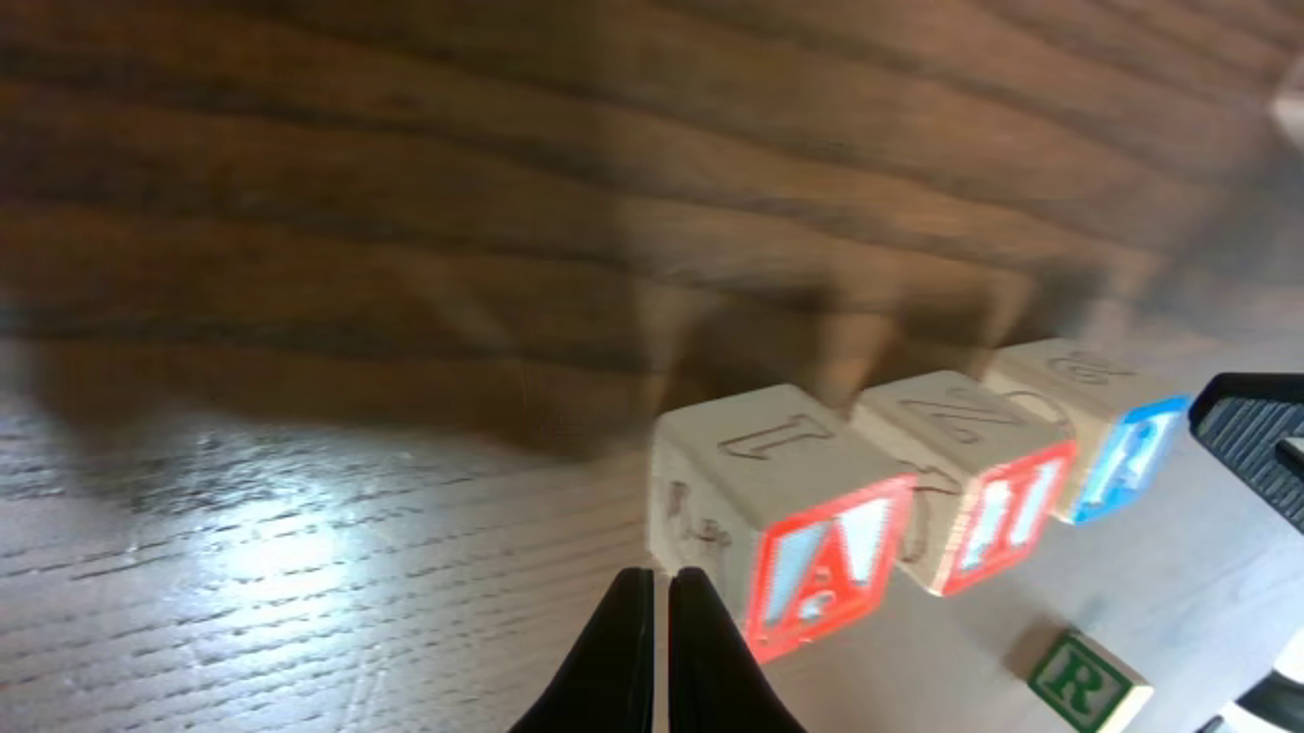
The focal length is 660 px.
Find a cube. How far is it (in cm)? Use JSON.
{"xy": [777, 495], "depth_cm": 9.2}
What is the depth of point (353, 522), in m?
0.092
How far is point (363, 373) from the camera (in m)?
0.084
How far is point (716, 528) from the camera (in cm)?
9.6
